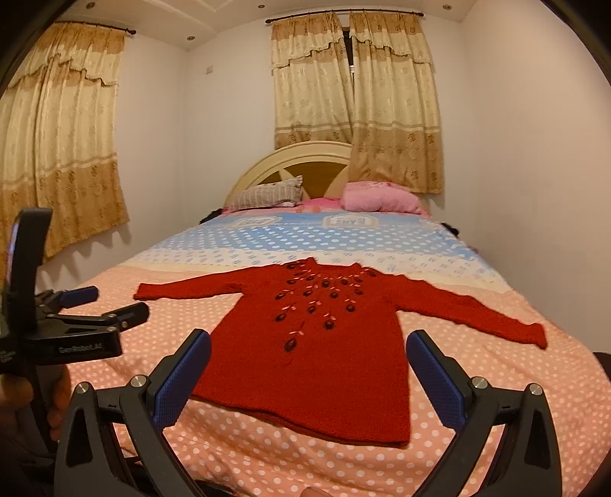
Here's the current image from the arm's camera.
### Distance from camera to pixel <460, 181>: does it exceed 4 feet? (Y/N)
Y

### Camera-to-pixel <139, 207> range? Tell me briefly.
I'd say 5.5 feet.

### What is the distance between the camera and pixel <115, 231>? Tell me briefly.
Maybe 4.8 feet.

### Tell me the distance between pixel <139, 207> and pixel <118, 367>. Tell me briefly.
Just about 6.3 feet.

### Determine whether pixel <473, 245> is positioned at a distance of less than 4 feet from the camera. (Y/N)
N

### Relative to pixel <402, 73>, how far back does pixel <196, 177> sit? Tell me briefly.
Something like 2.8 feet.

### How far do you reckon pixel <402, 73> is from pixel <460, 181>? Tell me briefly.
Close to 3.7 feet.

